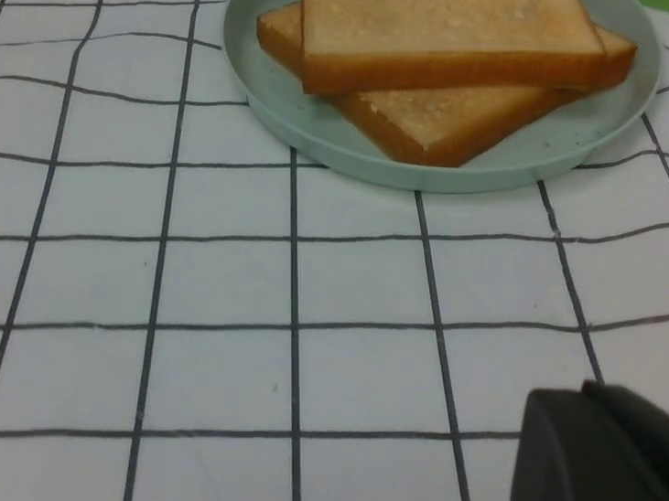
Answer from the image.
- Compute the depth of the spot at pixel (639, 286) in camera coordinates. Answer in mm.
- About 298 mm.
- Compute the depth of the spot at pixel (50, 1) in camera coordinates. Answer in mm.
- About 392 mm.
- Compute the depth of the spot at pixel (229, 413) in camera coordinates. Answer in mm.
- About 254 mm.
